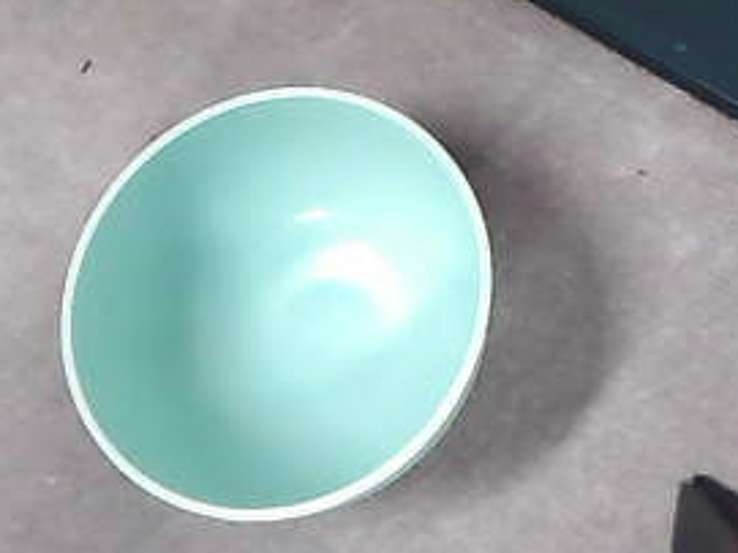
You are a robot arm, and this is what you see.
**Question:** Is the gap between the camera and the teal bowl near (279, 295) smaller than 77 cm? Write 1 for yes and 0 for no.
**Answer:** 1

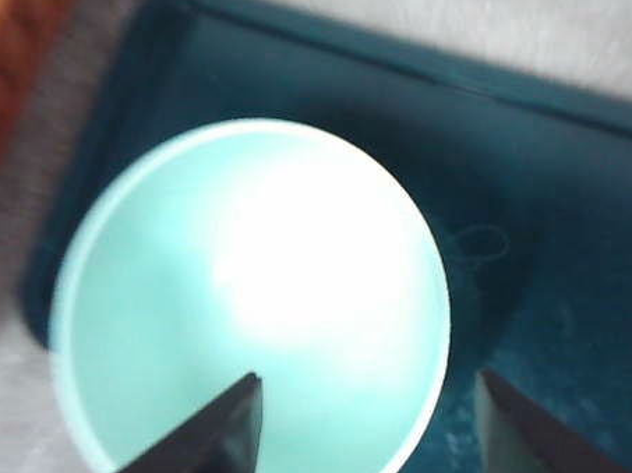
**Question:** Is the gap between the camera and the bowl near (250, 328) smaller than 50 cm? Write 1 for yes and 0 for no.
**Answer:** 1

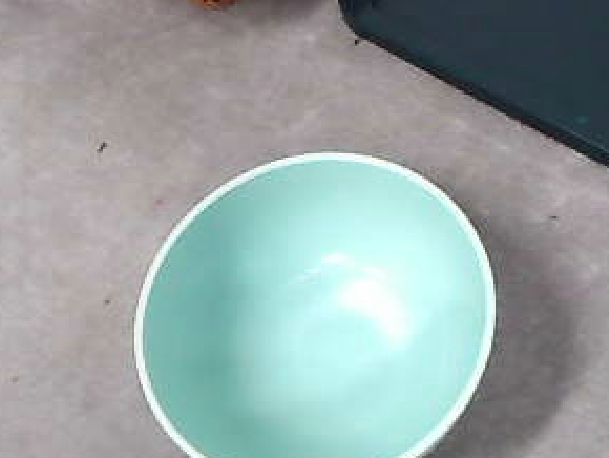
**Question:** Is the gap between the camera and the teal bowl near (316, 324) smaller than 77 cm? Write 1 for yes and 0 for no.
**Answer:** 1

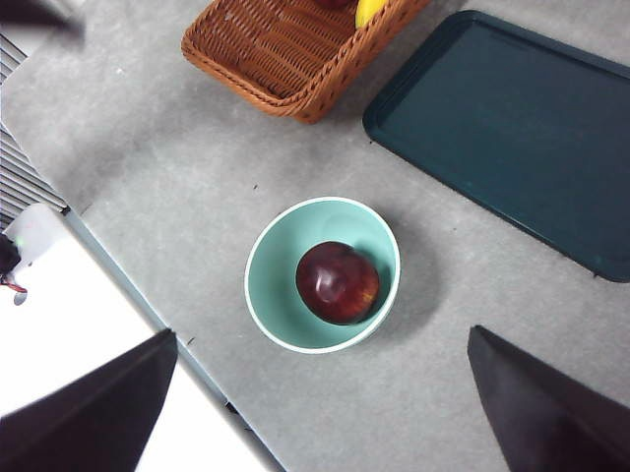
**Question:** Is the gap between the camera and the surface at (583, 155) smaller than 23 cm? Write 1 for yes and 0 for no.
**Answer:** 0

